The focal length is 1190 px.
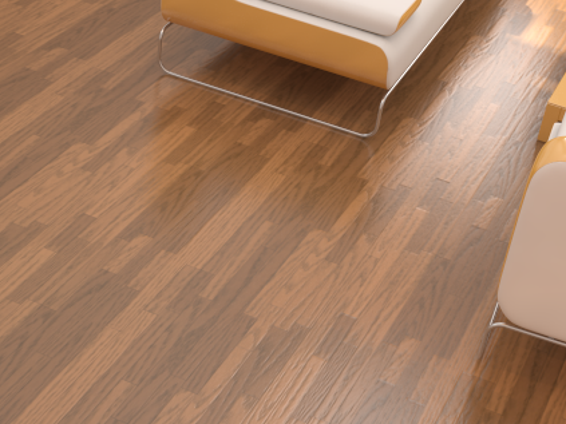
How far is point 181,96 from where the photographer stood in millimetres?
3987

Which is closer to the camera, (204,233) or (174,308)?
(174,308)

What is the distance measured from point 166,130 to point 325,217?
0.64 m

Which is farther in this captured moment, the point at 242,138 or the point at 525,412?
the point at 242,138

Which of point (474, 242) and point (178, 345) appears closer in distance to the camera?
point (178, 345)

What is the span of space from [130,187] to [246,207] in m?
0.35

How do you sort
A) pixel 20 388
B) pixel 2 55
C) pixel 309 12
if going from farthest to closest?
1. pixel 2 55
2. pixel 309 12
3. pixel 20 388

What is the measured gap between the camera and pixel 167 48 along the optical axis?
426 cm

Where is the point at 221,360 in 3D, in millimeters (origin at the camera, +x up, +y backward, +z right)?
(-366, -2924, -152)

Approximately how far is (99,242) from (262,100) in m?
1.00

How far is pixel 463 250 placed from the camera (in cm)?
345

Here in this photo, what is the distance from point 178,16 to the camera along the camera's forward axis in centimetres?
396

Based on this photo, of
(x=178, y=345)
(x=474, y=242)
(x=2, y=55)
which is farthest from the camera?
(x=2, y=55)

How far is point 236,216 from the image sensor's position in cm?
345

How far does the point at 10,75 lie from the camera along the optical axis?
396 centimetres

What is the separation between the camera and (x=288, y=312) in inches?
123

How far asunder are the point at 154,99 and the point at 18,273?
1.03m

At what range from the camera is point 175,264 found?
3.22 metres

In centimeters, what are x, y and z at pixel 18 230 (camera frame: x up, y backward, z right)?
(-5, -326, -72)

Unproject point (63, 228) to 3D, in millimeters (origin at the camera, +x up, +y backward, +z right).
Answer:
(-45, -3296, -607)

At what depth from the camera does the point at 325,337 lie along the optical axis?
304cm

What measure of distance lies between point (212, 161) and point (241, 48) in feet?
2.59

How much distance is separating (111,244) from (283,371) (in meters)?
0.66
